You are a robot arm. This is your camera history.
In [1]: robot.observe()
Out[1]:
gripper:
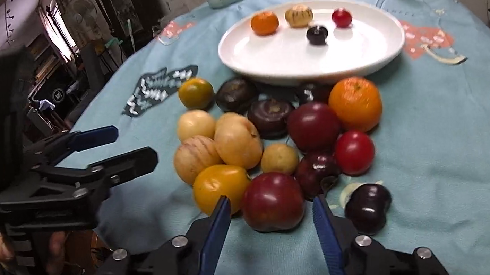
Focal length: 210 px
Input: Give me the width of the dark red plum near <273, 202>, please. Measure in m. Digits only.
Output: 0.038
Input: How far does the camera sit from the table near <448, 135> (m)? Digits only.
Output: 0.144
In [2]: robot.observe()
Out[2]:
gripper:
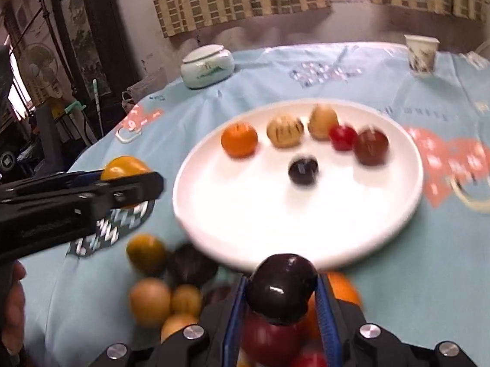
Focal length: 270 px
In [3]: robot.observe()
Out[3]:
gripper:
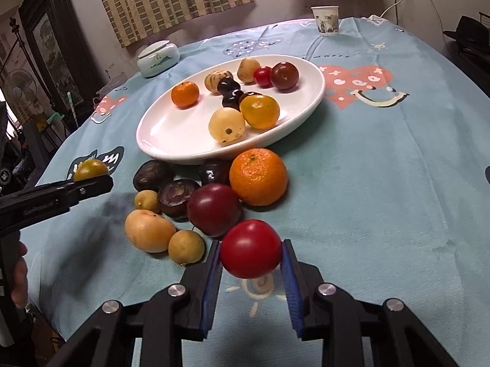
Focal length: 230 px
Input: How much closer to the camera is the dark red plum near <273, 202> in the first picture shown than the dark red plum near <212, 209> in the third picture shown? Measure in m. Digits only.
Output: 0.039
